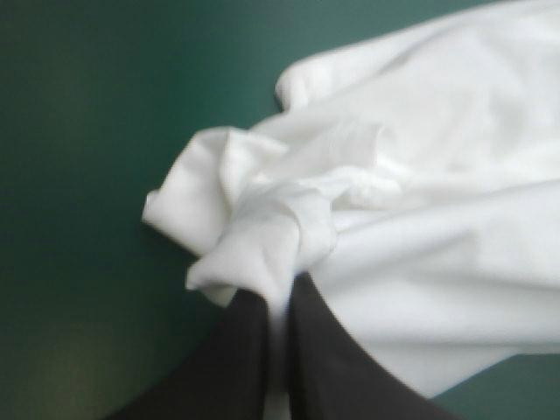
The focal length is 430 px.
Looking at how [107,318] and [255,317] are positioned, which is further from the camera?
[107,318]

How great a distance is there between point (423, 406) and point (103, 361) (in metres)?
0.204

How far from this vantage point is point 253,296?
100mm

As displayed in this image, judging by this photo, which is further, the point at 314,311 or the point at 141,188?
the point at 141,188

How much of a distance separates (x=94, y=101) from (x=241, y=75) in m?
0.088

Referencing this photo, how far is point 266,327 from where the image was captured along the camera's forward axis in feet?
0.305

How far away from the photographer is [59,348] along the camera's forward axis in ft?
0.738

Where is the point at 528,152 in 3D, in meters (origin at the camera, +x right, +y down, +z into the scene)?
(0.124, -0.018, 0.216)

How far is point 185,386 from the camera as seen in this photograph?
0.067m

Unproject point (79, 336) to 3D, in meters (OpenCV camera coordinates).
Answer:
(-0.102, 0.077, 0.226)

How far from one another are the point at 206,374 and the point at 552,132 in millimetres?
217

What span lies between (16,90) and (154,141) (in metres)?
0.088

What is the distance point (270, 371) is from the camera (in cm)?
10.4

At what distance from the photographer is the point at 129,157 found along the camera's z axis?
0.247m

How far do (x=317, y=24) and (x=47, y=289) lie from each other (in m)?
0.215

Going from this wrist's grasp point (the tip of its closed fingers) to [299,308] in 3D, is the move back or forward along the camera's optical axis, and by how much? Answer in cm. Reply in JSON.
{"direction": "back", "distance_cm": 2.6}

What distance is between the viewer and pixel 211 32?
0.266 metres

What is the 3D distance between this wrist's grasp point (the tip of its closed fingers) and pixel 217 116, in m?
0.157

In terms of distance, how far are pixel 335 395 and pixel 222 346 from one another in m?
0.024

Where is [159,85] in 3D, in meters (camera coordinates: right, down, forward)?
(-0.069, -0.061, 0.258)

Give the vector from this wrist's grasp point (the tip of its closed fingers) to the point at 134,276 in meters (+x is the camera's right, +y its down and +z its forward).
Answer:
(-0.078, 0.015, 0.112)

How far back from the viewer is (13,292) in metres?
0.230

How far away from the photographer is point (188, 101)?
0.837 feet

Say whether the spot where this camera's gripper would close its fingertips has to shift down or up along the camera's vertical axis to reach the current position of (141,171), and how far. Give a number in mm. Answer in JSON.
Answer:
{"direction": "up", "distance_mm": 41}

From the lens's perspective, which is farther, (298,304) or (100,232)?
(100,232)
